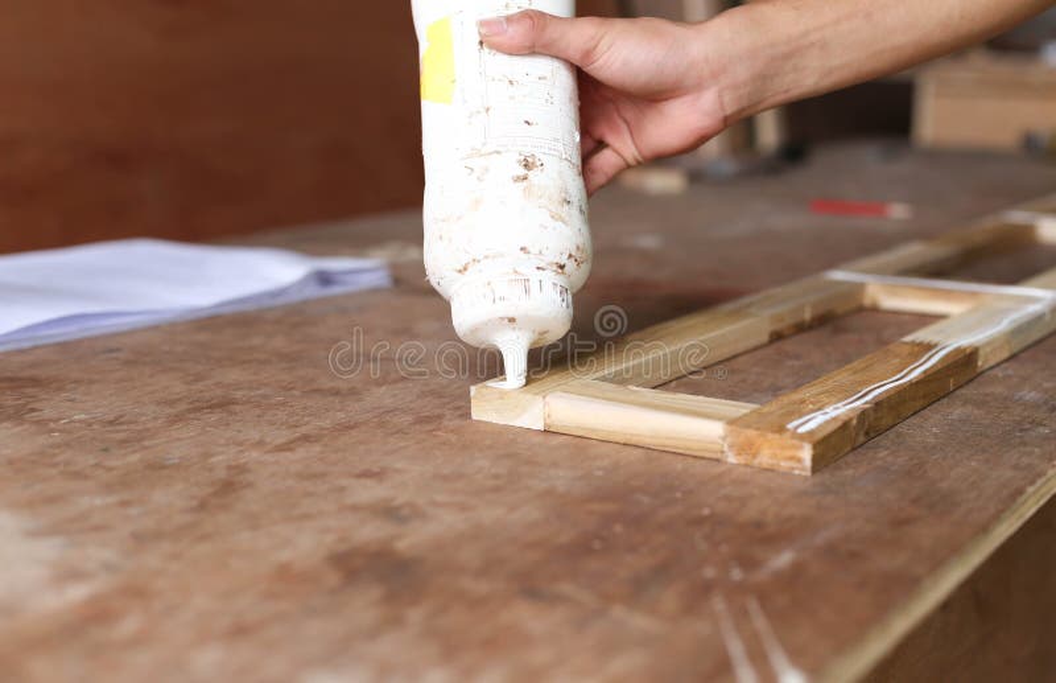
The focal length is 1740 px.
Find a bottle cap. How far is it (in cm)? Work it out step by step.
Position in the image: (512, 316)
Opposite edges: (453, 321), (570, 311)
Span in pixels = √((570 − 453)² + (321 − 311)²) = 117 px
True span ≈ 6.0 cm
Depth = focal length × true span / span in pixels = 1740 × 6.0 / 117 = 89.2 cm
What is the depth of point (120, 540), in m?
0.77
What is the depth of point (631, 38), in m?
0.98
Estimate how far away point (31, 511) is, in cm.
80.3
